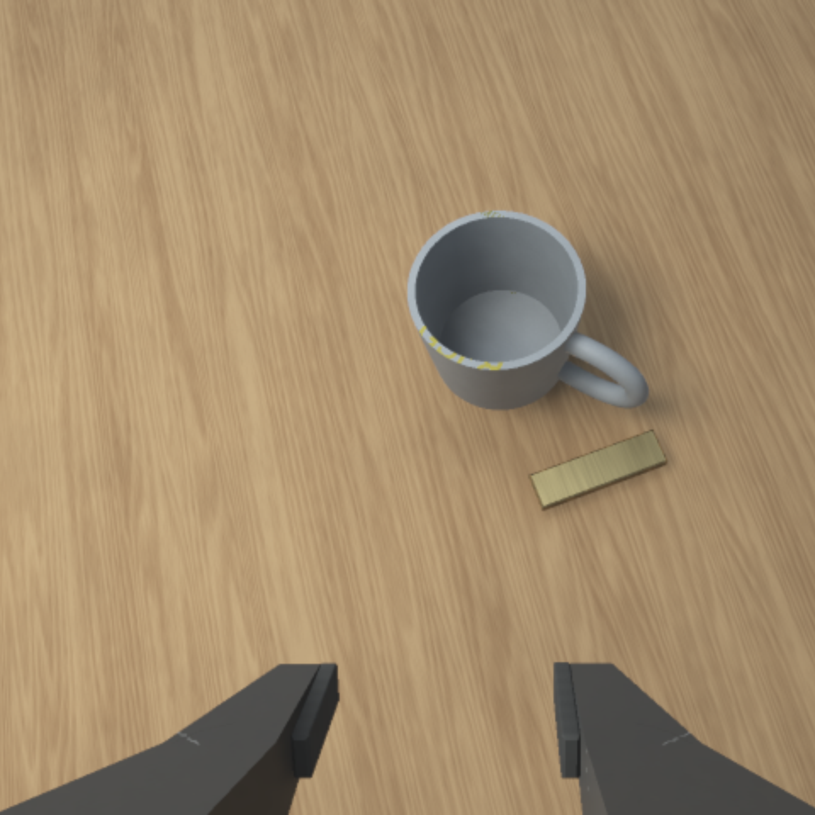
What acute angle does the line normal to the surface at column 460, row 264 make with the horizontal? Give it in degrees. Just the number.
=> 4
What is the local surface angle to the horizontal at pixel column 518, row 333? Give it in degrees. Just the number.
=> 0
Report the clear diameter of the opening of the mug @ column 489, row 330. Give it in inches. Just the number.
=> 3
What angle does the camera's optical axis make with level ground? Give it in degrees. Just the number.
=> 68
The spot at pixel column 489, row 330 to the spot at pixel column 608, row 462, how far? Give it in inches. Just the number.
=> 4
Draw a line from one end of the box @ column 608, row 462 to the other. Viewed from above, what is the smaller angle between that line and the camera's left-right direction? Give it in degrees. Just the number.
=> 18
